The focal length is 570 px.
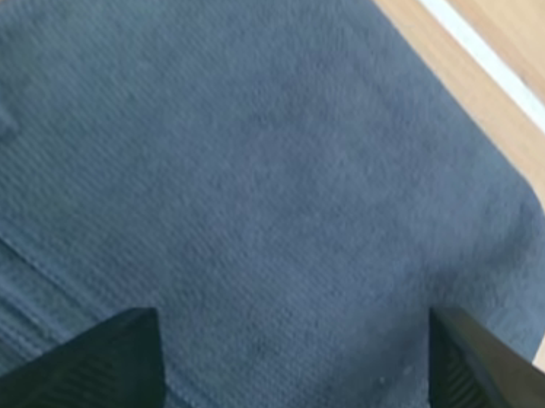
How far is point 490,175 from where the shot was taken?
0.209m

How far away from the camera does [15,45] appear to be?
168mm

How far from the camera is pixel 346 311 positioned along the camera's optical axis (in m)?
0.187

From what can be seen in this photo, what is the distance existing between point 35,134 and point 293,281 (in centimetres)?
8.6

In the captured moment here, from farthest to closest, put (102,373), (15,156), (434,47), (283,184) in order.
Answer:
1. (434,47)
2. (283,184)
3. (15,156)
4. (102,373)

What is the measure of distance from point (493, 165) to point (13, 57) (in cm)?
16.4

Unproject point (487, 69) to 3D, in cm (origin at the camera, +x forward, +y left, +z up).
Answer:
(25.1, -10.0, 6.3)

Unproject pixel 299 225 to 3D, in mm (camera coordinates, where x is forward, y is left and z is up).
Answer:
(187, -9, -7)

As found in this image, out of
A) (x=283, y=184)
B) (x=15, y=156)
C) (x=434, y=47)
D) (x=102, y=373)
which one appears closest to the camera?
(x=102, y=373)

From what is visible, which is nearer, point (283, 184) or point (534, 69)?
point (283, 184)

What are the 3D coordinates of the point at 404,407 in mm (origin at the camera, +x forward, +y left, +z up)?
(183, -43, -67)

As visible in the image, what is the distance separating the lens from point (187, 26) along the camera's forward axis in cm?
18.4

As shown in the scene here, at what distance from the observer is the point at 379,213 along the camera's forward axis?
195 mm

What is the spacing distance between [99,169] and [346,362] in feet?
0.317

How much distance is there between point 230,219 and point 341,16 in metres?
0.084

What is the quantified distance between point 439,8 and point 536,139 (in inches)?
3.02

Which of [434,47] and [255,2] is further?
[434,47]

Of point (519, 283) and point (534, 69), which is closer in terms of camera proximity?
point (519, 283)

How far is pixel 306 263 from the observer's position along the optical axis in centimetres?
18.6

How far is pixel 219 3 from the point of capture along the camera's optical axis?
188 millimetres

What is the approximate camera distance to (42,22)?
0.171 meters

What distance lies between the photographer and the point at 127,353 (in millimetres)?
118
